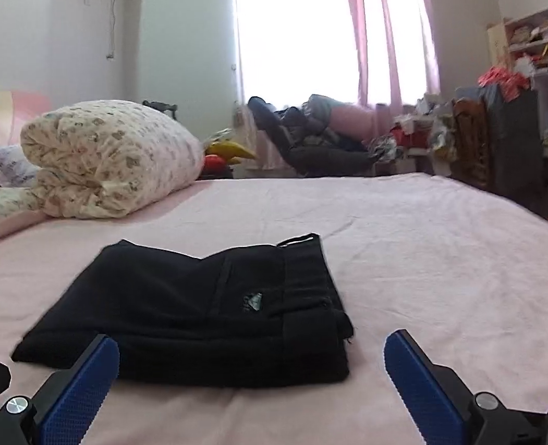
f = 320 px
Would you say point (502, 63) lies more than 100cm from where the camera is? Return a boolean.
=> True
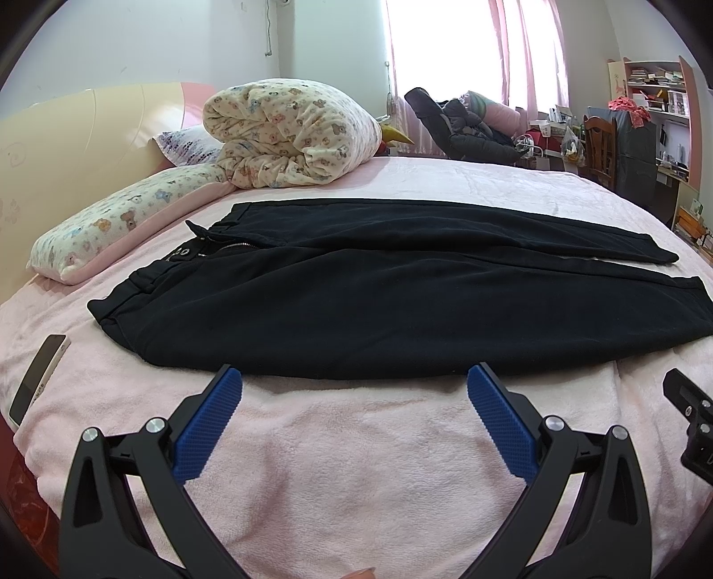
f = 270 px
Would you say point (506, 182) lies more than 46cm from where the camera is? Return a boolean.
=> True
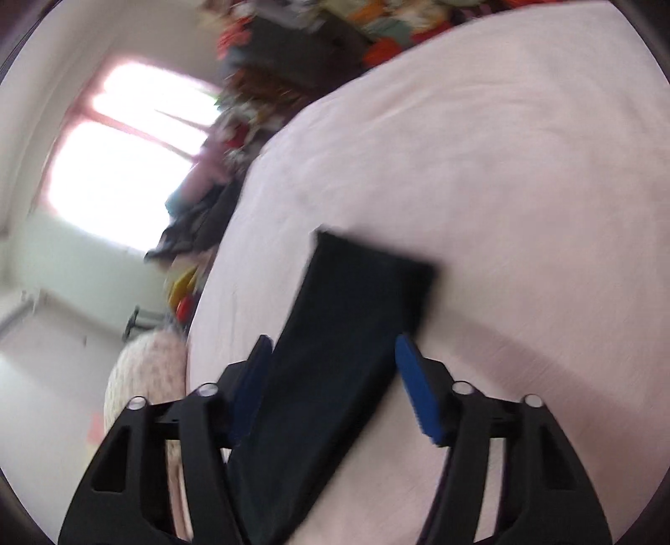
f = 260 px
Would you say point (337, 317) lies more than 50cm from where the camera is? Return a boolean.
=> False
